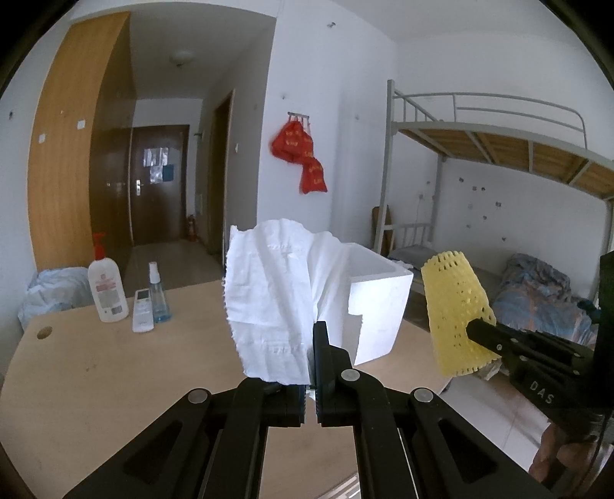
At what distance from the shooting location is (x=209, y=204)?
2774 millimetres

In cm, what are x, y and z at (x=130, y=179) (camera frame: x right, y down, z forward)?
(-287.7, -140.9, 281.5)

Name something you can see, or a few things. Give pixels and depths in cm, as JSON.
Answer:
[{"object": "lotion pump bottle", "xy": [108, 288], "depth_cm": 36.3}, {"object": "white foam box", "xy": [380, 299], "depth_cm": 32.8}, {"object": "white paper tissue", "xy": [273, 299], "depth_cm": 10.8}, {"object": "bunk bed", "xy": [499, 161], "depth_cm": 135.1}, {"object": "blue spray bottle", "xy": [158, 294], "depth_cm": 41.4}, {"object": "remote", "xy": [143, 311], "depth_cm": 42.0}]

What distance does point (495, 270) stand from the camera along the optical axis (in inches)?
66.71

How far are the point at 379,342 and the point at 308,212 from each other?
173.0cm

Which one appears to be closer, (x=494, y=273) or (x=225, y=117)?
(x=494, y=273)

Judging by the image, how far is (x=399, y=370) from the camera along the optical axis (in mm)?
359

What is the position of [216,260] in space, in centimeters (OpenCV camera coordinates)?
(-119.3, -9.2, 291.0)

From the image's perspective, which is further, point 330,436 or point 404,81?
point 404,81

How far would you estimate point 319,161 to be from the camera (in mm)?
1822

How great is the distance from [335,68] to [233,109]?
1.086 metres

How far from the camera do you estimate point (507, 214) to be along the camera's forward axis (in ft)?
5.041

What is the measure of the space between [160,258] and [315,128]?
2585 millimetres

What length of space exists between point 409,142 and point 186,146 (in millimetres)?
3398

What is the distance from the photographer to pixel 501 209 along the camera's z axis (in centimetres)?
157.3

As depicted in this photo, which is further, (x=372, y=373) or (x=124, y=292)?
(x=124, y=292)

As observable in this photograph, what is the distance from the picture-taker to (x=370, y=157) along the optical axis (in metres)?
2.212

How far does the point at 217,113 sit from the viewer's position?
236.3 cm
